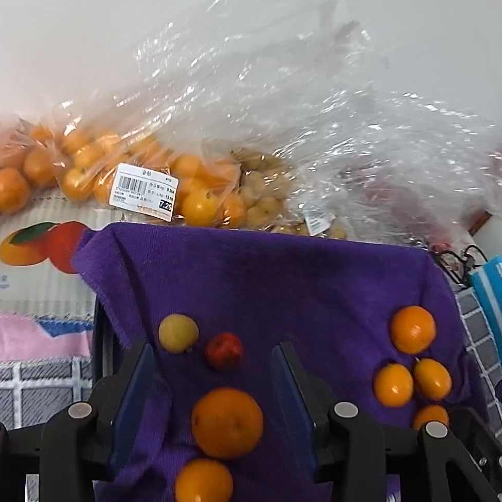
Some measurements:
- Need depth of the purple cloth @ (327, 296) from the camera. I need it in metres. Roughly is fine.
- Roughly 0.26 m.
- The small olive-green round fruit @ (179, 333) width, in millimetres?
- It measures about 24 mm.
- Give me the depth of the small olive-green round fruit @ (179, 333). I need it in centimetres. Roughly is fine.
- About 19 cm.
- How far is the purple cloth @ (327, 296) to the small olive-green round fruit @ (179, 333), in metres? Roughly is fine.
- approx 0.14 m
